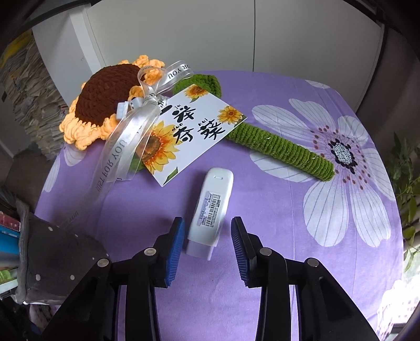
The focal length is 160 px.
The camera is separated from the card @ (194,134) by 6.0 inches.
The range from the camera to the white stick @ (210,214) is 4.8 inches.
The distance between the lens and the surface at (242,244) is 3.4 inches.
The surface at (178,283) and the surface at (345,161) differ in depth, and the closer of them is the surface at (178,283).
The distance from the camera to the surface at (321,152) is 6.5 inches.
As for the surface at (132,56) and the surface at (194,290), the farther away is the surface at (132,56).
